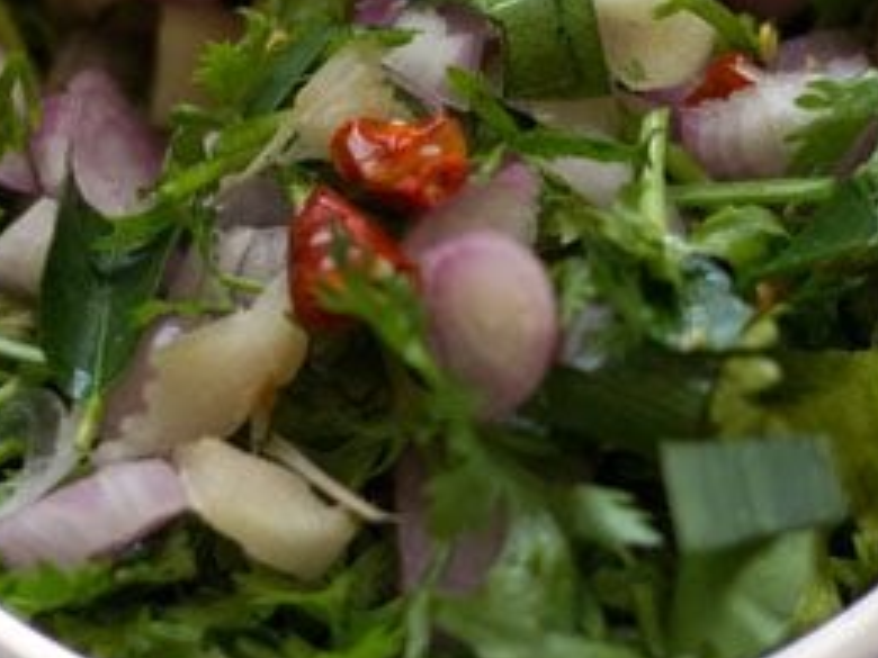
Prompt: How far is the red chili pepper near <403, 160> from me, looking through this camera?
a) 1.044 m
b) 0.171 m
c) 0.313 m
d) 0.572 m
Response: c) 0.313 m

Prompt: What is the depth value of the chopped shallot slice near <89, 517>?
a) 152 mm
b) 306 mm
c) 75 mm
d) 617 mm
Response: b) 306 mm

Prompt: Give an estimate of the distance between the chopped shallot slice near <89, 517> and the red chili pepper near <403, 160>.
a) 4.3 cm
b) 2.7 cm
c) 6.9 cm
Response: a) 4.3 cm

